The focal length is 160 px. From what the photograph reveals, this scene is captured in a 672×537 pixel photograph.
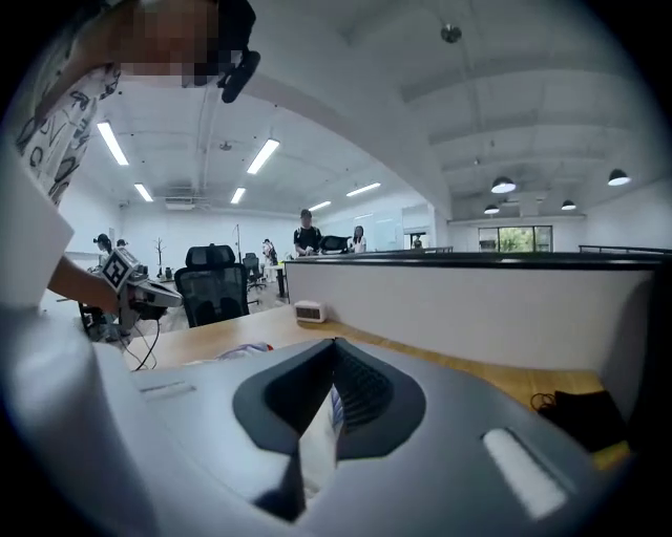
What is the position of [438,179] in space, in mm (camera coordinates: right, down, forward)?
(2694, -2139, 3504)

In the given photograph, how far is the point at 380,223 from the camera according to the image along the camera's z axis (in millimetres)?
5143

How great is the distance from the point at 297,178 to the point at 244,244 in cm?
281.3

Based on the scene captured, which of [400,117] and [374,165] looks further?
[374,165]

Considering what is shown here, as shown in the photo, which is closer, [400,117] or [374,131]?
[374,131]

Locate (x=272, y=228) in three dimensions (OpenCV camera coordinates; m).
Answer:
(-2.337, -1.205, 5.548)

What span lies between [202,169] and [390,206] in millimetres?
5627

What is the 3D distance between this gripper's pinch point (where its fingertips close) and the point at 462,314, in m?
0.386

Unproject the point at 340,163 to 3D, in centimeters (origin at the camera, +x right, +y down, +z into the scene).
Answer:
(13.2, -281.9, 415.7)

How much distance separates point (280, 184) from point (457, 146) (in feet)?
17.189

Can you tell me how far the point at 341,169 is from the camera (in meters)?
4.495

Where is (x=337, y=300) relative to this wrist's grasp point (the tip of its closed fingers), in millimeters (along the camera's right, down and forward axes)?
(13, 105, 516)

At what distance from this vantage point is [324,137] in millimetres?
3064

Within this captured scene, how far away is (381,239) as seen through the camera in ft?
16.845

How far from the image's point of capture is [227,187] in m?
4.434

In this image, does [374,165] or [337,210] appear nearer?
[374,165]

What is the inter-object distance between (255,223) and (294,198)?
1926 mm

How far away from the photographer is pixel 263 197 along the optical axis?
5.360 metres

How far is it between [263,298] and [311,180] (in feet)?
13.227

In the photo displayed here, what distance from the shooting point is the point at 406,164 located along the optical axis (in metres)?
2.076

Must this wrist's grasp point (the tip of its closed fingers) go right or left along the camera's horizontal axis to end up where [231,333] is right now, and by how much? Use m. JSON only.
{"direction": "left", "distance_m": 0.404}

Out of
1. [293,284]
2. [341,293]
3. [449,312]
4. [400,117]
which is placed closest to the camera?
[449,312]

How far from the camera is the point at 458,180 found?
405.7cm

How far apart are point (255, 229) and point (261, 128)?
3390 mm

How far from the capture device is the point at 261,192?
17.266 ft

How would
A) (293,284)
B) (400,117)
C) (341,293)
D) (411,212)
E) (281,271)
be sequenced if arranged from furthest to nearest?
(411,212) → (281,271) → (400,117) → (293,284) → (341,293)

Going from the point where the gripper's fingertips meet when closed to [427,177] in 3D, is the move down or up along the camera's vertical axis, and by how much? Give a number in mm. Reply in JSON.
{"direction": "up", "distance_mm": 1805}
